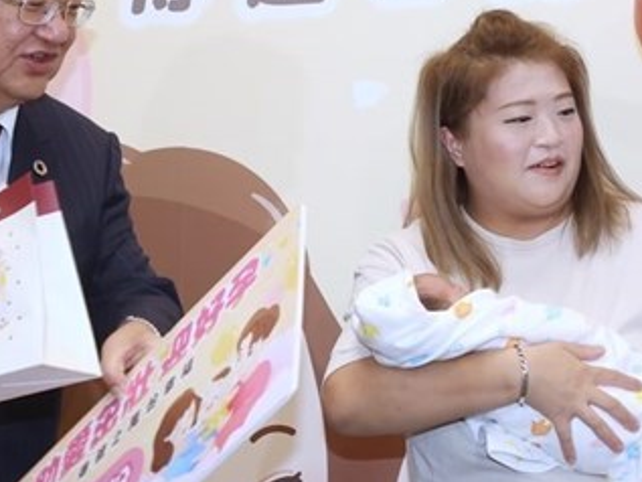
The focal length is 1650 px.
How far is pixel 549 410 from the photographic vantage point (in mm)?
2148

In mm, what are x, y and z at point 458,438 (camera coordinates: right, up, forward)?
(191, -274, 2283)

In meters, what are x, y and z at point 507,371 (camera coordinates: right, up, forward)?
(0.25, -0.17, 2.17)

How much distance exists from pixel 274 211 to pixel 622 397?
114 centimetres

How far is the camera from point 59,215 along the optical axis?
2.12 metres

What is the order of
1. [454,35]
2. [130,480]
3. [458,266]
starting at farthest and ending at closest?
[454,35]
[458,266]
[130,480]

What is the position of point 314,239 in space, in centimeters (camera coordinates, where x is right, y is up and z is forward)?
(-1, 0, 314)

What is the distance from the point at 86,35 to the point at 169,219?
423 millimetres

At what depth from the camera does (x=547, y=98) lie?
239 cm

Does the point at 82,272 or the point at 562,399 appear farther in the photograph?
the point at 82,272

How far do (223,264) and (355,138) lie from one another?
354mm

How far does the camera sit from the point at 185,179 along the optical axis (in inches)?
127

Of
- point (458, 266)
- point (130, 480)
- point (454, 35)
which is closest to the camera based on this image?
point (130, 480)

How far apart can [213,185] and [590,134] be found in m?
0.97

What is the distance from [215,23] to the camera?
3250 mm

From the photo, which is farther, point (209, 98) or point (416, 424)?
point (209, 98)

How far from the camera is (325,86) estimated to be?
3158 millimetres

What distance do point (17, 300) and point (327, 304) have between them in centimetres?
113

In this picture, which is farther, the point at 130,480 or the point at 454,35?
the point at 454,35

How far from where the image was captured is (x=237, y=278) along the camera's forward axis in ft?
6.85

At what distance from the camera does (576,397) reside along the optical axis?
2.14 metres

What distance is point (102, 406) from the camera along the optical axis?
2.26 meters

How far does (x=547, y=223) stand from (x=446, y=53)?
0.32m
